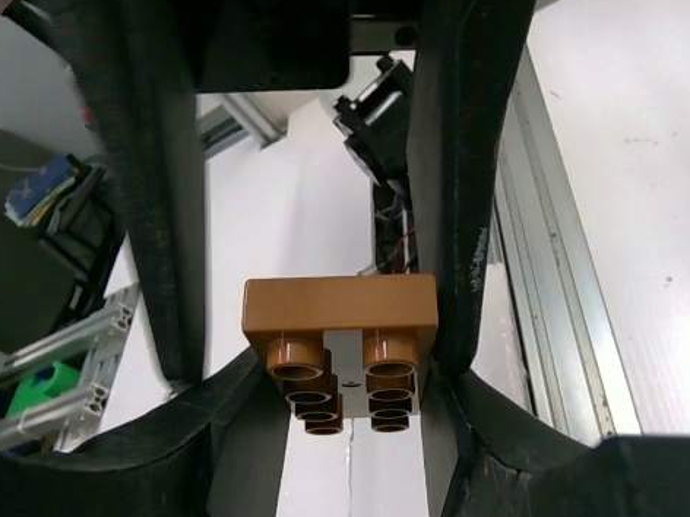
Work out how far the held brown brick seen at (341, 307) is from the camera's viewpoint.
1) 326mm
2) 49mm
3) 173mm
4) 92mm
4
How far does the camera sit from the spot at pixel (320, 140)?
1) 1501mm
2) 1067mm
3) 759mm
3
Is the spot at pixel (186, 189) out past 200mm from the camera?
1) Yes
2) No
2
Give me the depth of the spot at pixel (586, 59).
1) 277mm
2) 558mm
2
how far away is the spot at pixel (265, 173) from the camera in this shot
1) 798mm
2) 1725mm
1
